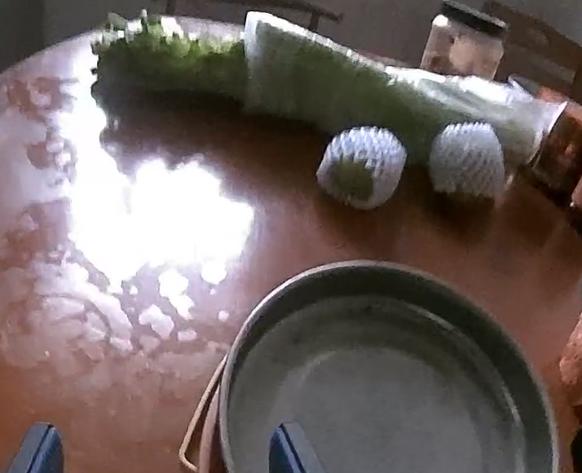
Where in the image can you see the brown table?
[29, 372]

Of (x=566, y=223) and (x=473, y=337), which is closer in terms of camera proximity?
(x=473, y=337)

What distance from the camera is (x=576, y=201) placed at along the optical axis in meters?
0.462

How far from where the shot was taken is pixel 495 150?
14.80 inches

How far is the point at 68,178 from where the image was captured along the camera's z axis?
299mm

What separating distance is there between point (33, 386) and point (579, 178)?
533 millimetres

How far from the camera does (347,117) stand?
40.3cm

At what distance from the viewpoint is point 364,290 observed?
0.693 feet

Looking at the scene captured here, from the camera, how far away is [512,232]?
40.7 centimetres

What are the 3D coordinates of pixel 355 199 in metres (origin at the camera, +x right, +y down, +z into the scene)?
(0.045, -0.026, 0.343)

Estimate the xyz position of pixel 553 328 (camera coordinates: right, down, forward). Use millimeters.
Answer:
(190, 56, 318)

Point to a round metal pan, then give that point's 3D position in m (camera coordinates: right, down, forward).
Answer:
[388,404], at (0.041, 0.064, 0.188)

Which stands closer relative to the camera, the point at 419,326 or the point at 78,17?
the point at 419,326

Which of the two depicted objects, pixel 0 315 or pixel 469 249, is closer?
pixel 0 315

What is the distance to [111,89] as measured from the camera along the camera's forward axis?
1.382ft

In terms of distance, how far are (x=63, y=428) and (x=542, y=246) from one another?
15.75 inches

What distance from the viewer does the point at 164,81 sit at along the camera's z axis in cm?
39.7

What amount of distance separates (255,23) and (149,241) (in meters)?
0.211

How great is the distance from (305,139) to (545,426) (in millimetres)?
306
